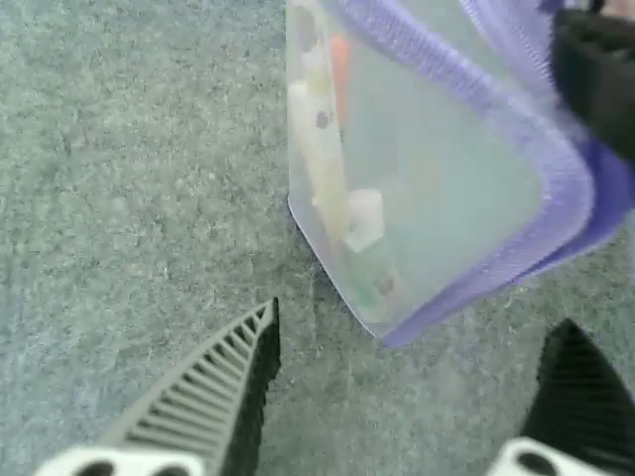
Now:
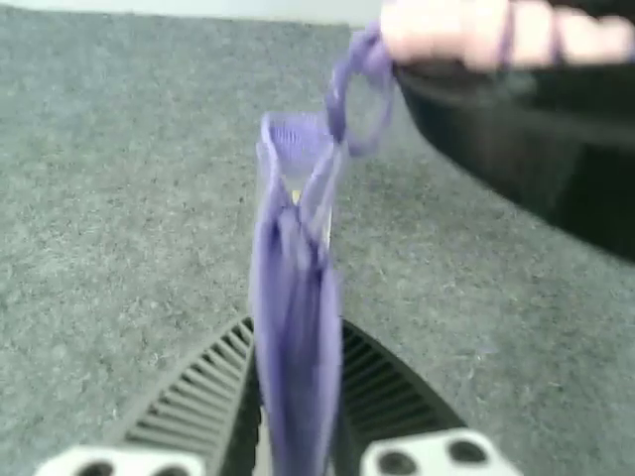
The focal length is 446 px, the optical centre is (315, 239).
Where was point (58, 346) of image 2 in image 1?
[117, 198]
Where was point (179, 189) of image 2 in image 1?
[249, 61]
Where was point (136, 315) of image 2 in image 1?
[193, 183]
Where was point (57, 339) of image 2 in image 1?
[116, 192]
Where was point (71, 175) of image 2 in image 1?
[141, 25]
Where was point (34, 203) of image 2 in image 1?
[102, 49]
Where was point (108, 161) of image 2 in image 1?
[180, 16]
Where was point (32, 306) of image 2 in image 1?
[95, 155]
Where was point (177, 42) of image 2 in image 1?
out of view
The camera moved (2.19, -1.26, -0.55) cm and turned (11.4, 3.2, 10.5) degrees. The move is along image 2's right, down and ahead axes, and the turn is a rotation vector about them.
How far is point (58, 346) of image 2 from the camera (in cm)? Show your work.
Match in image 1: (117, 198)
Lens distortion: small
Without the rotation = (117, 198) rotated by (-11.4, -3.2, -10.5) degrees = (88, 327)
Shift in x = 88 - 58 = 30 px
Pixels from centre = 88 - 315 = -227 px
Depth = (focal length × move right - pixels from centre × move ahead) / shift = (446 × 2.19 - (-227) × (-0.55)) / 30 = (976.74 - 124.85) / 30 = 851.89 / 30 = 28.4 cm
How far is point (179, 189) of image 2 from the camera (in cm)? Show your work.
Match in image 1: (249, 61)
Lens distortion: small
Without the rotation = (249, 61) rotated by (-11.4, -3.2, -10.5) degrees = (205, 172)
Shift in x = 205 - 179 = 26 px
Pixels from centre = 205 - 315 = -110 px
Depth = (focal length × move right - pixels from centre × move ahead) / shift = (446 × 2.19 - (-110) × (-0.55)) / 26 = (976.74 - 60.5) / 26 = 916.24 / 26 = 35.2 cm
